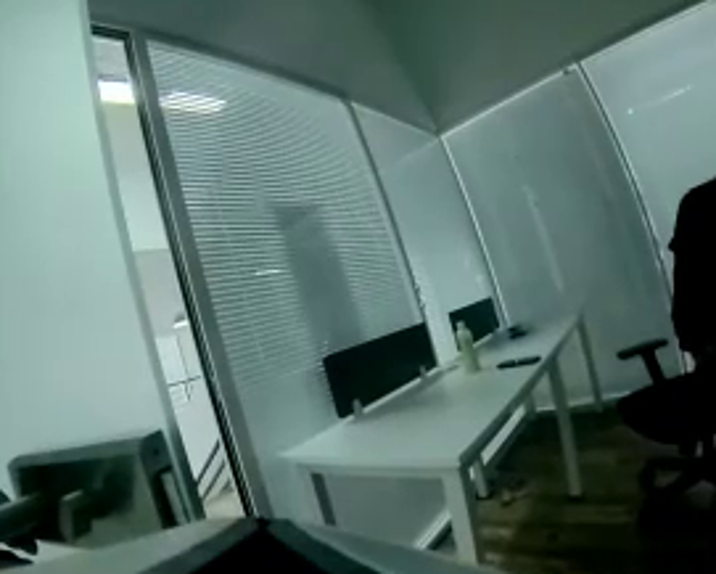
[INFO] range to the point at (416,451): 92.2 cm.
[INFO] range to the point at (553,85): 259.3 cm.
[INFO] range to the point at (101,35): 109.7 cm.
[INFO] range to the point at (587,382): 270.7 cm.
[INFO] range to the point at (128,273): 94.1 cm.
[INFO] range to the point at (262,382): 119.4 cm.
